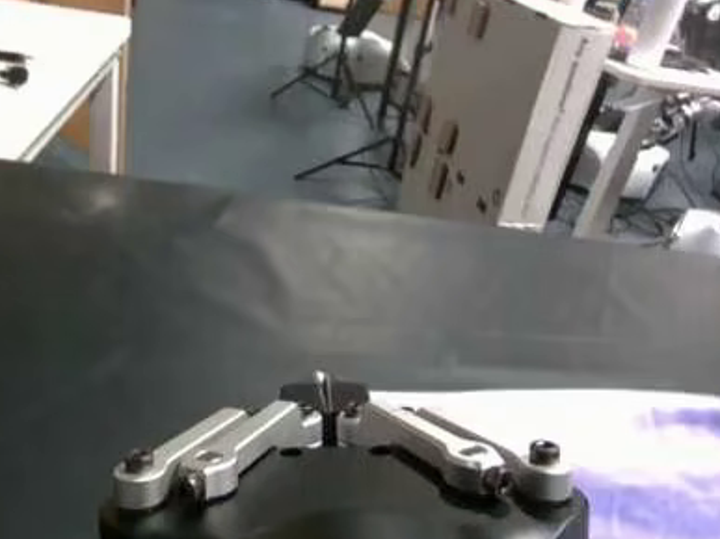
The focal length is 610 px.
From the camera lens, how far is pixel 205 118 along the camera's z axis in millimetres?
2859

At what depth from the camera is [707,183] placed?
3406 mm

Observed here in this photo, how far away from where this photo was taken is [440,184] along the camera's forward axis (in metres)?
1.721

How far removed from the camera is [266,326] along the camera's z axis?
14.64 inches

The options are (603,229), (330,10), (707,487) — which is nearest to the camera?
(707,487)

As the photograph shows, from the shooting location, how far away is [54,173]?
466 millimetres

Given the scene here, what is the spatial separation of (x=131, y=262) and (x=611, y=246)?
1.351 feet

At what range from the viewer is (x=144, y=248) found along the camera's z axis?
41.0cm

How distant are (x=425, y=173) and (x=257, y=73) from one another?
7.024 feet

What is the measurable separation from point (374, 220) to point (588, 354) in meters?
0.191

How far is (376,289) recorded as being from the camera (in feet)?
1.413

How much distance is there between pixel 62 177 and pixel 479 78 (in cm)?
121.6

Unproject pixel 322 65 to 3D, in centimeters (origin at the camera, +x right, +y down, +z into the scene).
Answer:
(-22.6, -122.0, 361.1)

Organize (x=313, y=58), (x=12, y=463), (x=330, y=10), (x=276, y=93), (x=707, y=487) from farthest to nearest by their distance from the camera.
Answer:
(x=330, y=10), (x=313, y=58), (x=276, y=93), (x=707, y=487), (x=12, y=463)

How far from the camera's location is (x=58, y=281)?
1.189 ft

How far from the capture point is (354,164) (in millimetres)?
2647

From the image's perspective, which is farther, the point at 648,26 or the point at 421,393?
the point at 648,26

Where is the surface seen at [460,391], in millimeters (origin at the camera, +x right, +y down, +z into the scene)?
(57, 70, 364)

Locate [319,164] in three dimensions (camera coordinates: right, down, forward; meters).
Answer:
(-0.182, -0.458, 2.647)

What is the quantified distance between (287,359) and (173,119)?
2659 mm

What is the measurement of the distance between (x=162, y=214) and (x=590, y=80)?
102.6cm

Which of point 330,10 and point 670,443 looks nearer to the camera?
point 670,443

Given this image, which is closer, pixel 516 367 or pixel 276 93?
pixel 516 367
